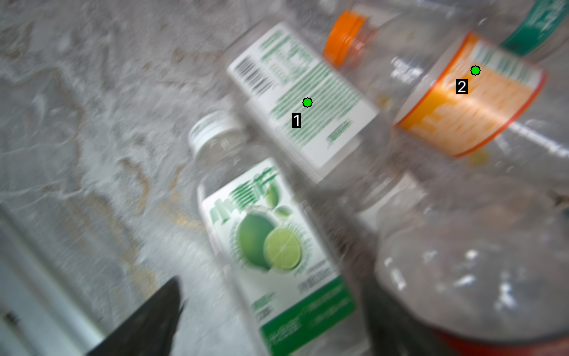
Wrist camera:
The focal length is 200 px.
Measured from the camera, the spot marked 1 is 13.0 cm away.
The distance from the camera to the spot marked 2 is 10.2 cm.
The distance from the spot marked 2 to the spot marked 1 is 8.6 cm.
